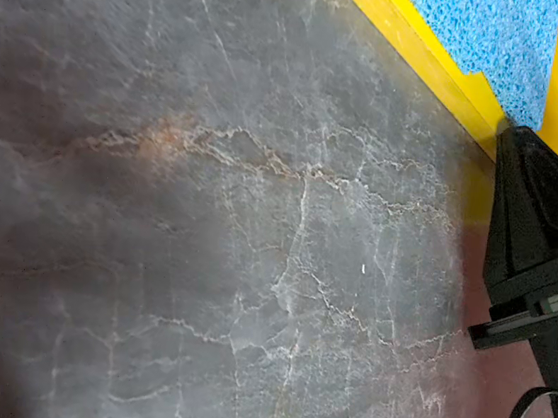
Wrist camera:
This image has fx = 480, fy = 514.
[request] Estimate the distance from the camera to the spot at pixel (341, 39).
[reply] 0.190 m
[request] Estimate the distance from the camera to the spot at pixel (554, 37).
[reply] 0.302 m
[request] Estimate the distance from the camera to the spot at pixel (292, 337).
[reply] 0.170 m
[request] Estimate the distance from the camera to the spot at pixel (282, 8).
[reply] 0.164 m
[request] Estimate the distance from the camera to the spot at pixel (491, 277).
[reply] 0.258 m
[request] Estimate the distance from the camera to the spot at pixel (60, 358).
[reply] 0.107 m
